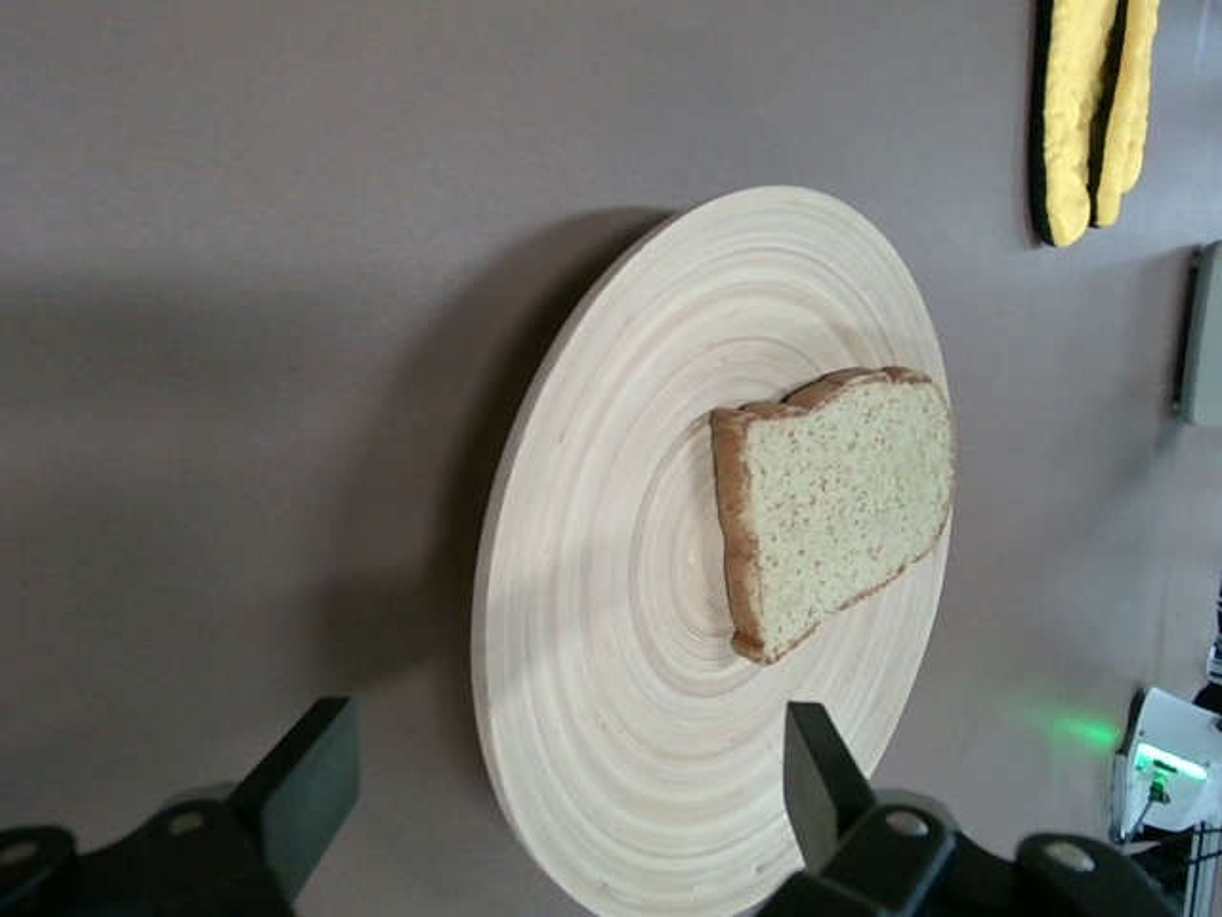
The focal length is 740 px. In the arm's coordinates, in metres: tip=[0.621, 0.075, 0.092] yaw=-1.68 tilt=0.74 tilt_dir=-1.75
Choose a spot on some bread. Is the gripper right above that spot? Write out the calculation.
Bread: pixel (833, 476)
Spot straight below the gripper: (378, 635)
Gap right in the image ~ 0.200 m
Gap up in the image ~ 0.032 m
Image right, in the arm's axes = (cos(yaw), sin(yaw)) = (cos(-1.68), sin(-1.68)) = (-0.109, -0.994)
Image up, in the arm's axes = (-sin(yaw), cos(yaw)) = (0.994, -0.109)
Move = gap right * image right + gap up * image up = 0.200 * (-0.109, -0.994) + 0.032 * (0.994, -0.109) = (0.010, -0.202) m
Target = tip + move = (0.621, 0.075) + (0.010, -0.202) = (0.631, -0.127) m
Length of the move = sqrt(0.010**2 + (-0.202)**2) = 0.202 m
Lined up (within 0.02 m)? 0.202 >= 0.02, so no
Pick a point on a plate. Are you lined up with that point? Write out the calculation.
Plate: pixel (631, 736)
Spot straight below the gripper: (378, 635)
Gap right in the image ~ 0.090 m
Gap up in the image ~ -0.060 m
Image right, in the arm's axes = (cos(yaw), sin(yaw)) = (cos(-1.68), sin(-1.68)) = (-0.109, -0.994)
Image up, in the arm's axes = (-sin(yaw), cos(yaw)) = (0.994, -0.109)
Move = gap right * image right + gap up * image up = 0.090 * (-0.109, -0.994) + (-0.060) * (0.994, -0.109) = (-0.069, -0.083) m
Target = tip + move = (0.621, 0.075) + (-0.069, -0.083) = (0.552, -0.008) m
Length of the move = sqrt((-0.069)**2 + (-0.083)**2) = 0.108 m
Lined up (within 0.02 m)? 0.108 >= 0.02, so no
